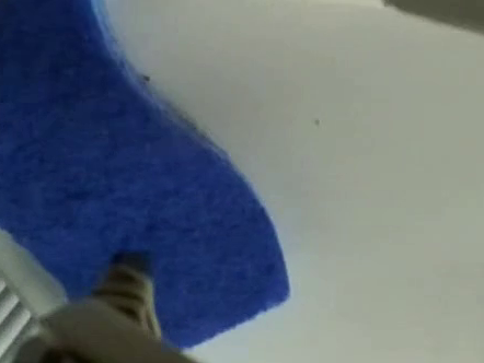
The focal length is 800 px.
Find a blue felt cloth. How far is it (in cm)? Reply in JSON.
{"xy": [69, 154], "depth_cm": 22.2}
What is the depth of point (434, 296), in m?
0.23
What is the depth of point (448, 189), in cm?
22.0
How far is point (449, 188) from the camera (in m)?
0.22
